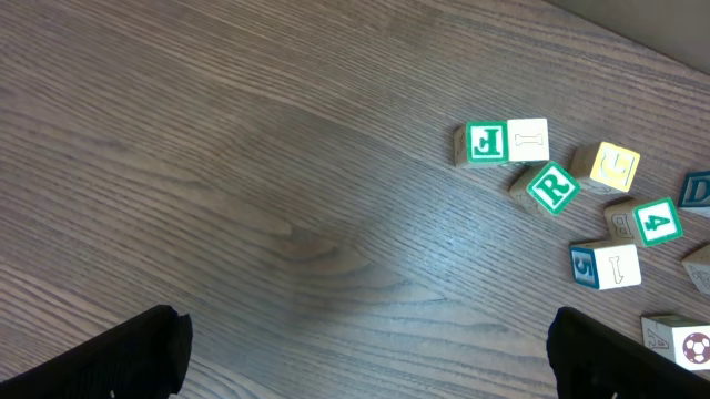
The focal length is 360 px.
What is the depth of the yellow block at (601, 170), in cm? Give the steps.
Physical span ≈ 3.4 cm
Opposite edges: (595, 189), (611, 143)
Span in the image = √((611 - 595)² + (189 - 143)²) = 49 px
Depth = focal length · physical span / span in the image = 360 · 3.4 / 49 = 25.0 cm
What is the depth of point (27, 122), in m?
0.286
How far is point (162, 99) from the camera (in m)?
0.288
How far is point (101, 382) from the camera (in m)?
0.072
